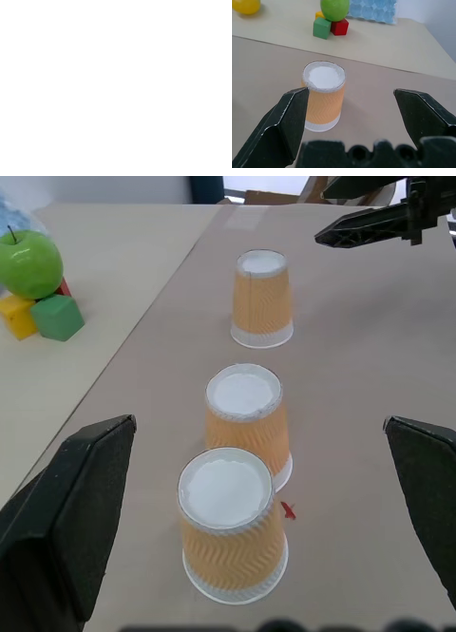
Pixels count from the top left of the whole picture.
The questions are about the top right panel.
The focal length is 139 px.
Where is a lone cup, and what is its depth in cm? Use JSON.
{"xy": [323, 96], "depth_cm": 16.8}
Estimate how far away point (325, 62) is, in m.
0.201
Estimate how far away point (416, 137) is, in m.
0.076
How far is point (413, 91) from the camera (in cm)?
8.1
